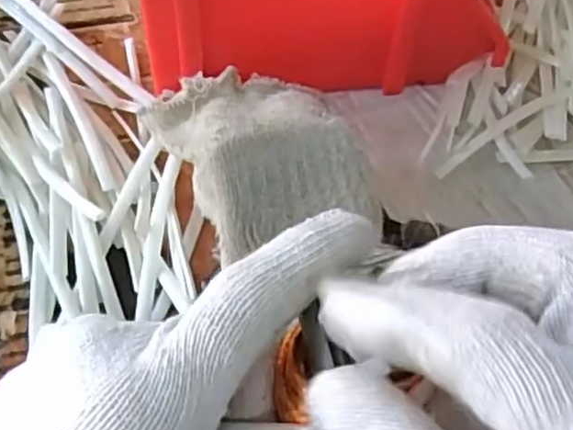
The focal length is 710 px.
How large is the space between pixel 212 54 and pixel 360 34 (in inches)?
3.84

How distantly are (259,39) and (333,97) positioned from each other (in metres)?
0.075

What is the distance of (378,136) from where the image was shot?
48.8cm

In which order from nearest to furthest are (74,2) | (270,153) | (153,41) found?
(270,153) → (153,41) → (74,2)

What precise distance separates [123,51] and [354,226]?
0.343m

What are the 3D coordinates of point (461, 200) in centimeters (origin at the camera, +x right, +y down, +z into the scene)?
(11.5, -0.9, 46.4)

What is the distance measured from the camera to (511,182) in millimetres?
472

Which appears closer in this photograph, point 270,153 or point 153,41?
point 270,153

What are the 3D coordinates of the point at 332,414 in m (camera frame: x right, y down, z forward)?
(0.012, 0.053, 0.186)

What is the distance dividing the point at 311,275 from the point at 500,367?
6.3 cm

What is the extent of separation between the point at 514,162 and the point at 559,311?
0.285 metres

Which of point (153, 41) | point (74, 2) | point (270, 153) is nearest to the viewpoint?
point (270, 153)

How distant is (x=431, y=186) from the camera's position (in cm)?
46.6

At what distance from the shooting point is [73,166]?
431mm

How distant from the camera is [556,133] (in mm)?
462

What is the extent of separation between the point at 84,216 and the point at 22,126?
79mm

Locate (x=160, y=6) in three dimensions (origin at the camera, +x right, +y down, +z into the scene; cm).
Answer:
(-7.2, -11.9, 40.8)

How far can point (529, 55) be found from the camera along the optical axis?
521 mm

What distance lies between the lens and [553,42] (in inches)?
19.88

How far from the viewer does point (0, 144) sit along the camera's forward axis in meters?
0.431

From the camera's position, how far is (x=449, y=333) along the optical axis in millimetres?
169
